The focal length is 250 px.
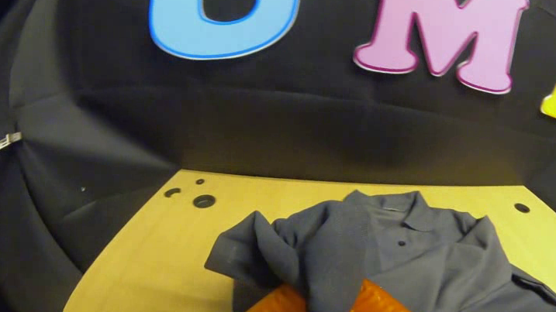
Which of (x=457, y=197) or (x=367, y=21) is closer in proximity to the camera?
(x=367, y=21)

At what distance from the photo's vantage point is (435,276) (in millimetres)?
297

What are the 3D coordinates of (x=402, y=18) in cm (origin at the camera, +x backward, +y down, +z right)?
(-34.3, -28.7, 20.7)

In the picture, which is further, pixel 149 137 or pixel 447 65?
pixel 149 137

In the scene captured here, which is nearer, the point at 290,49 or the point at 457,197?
the point at 290,49

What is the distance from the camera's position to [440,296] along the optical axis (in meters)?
0.27

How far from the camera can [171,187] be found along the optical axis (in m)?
0.62

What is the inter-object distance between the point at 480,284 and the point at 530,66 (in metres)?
0.56

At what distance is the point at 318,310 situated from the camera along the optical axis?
8.9cm

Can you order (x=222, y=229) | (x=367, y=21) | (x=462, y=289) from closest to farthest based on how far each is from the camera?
(x=462, y=289) < (x=367, y=21) < (x=222, y=229)

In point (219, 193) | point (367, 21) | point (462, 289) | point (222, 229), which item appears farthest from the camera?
point (219, 193)

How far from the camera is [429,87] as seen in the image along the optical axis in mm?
414

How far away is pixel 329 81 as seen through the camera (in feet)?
1.48

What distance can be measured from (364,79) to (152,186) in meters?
0.66

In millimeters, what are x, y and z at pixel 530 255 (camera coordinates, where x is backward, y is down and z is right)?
(-281, 256, 532)

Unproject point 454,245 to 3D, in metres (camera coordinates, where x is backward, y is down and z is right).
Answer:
(-0.357, 0.197, 0.326)

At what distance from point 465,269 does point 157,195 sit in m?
0.70

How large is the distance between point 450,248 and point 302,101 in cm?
44.5

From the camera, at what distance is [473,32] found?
31.5 centimetres

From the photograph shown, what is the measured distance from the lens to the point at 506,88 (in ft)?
1.18

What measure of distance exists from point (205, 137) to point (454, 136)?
59.8cm

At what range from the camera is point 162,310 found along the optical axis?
271mm

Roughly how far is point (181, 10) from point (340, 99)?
0.39 metres
